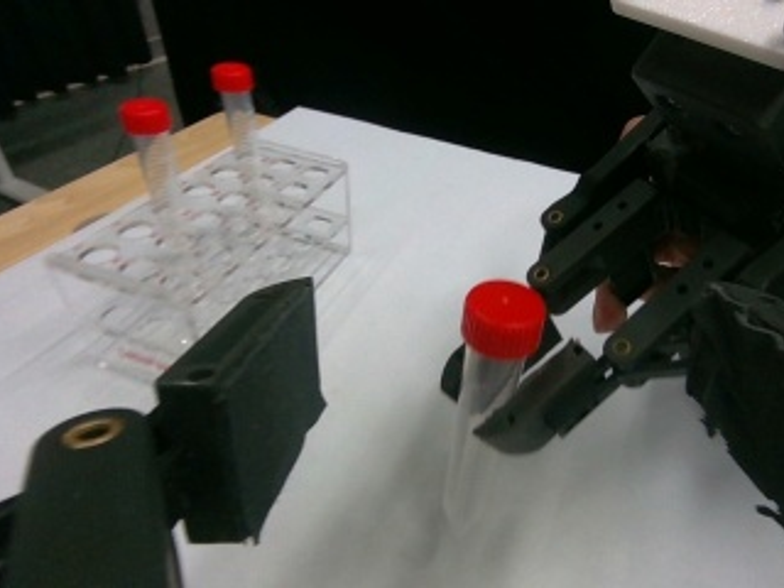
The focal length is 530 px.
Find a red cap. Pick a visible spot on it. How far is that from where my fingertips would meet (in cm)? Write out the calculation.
Where the fingertips would meet: at (501, 330), depth ≈ 11.4 cm
Red cap: at (503, 309), depth ≈ 13.6 cm
Ahead = object depth - fingertip depth = 13.6 - 11.4 = 2.2 cm
Right of the fingertips ≈ 0.3 cm
Down from the fingertips ≈ -0.4 cm
Distance = √(ahead² + right² + down²) = √(2.2² + 0.3² + (-0.4)²) = 2.3 cm
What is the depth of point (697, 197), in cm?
16.1
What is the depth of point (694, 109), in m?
0.142
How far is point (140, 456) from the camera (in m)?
0.063
